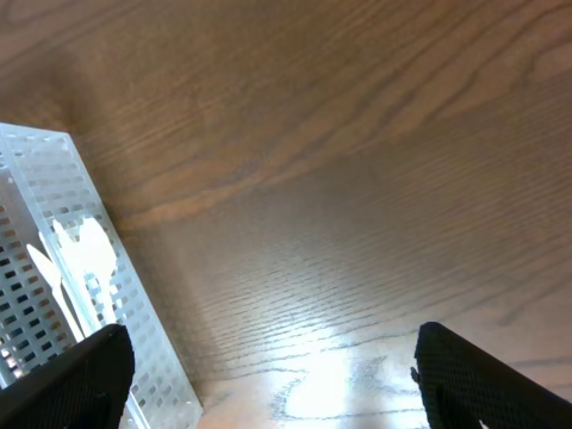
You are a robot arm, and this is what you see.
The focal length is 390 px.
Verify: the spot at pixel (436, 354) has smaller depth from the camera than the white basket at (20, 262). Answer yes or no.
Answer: yes
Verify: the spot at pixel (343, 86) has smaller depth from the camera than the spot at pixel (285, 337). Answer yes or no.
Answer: yes
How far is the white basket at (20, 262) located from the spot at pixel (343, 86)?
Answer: 0.361 m
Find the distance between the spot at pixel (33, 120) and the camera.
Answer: 0.375 m
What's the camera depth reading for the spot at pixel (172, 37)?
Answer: 0.335 m
